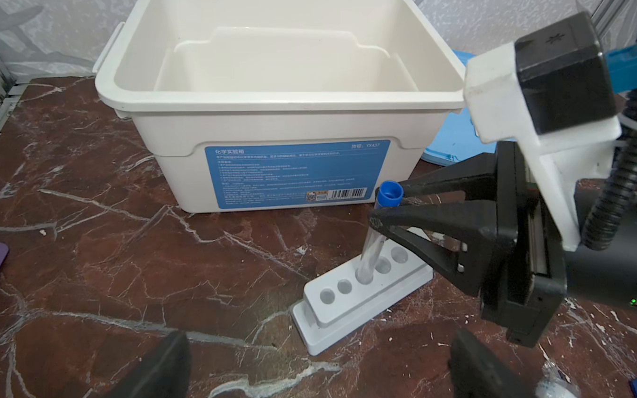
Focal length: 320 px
Of the blue-capped test tube at x=369, y=249 and the spot at pixel x=132, y=199, the one sitting further away is the spot at pixel x=132, y=199.
A straight line from the spot at pixel x=245, y=140 to the blue-capped test tube at x=369, y=249 would be 14.1 cm long.
Of the spot at pixel x=544, y=279 and the spot at pixel x=263, y=375, the camera is farther from the spot at pixel x=263, y=375.
The distance between the lens and the spot at pixel x=245, y=140 is 28.6 cm.
The real-world distance between the spot at pixel x=249, y=184 and the spot at pixel x=544, y=279 is approximately 26.5 cm.
The spot at pixel x=426, y=81 lies at roughly 35.2 cm from the camera.
A string stretched from the spot at pixel x=132, y=199 to the spot at pixel x=426, y=81 would measure 37.1 cm.
The z-distance from the camera to the spot at pixel x=296, y=174 is 33.5 cm.
